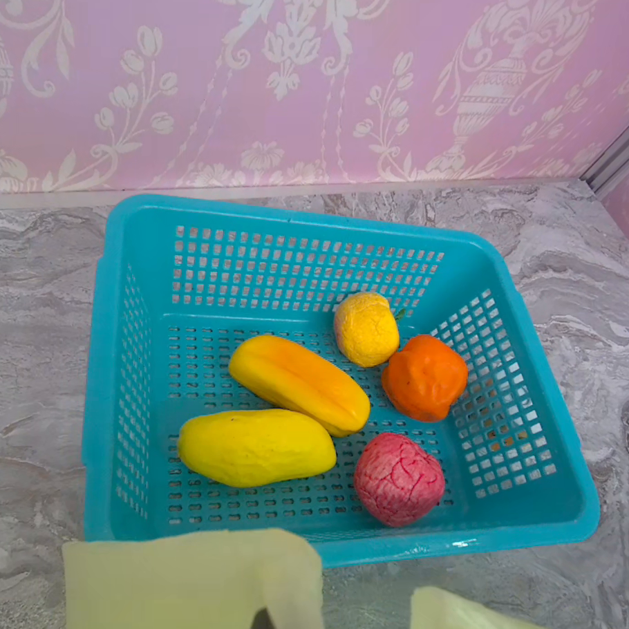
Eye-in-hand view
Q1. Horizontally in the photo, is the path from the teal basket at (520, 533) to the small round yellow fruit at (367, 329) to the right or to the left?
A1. Left

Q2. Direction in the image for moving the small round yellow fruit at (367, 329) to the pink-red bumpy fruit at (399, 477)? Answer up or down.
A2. Down

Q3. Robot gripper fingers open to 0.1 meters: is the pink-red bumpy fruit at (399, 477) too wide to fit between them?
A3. No

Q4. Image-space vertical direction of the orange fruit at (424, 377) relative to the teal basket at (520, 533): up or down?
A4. Up

